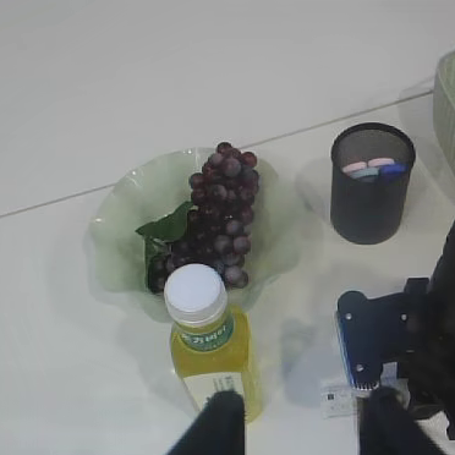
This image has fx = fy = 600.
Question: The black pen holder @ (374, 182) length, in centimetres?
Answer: 12.8 cm

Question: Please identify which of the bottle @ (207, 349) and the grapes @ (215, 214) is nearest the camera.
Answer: the bottle

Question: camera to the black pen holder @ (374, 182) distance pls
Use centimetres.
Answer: 56.9 cm

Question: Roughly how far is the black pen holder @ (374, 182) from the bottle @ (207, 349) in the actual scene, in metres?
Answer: 0.241 m

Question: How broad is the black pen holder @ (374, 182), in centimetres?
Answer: 7.5 cm

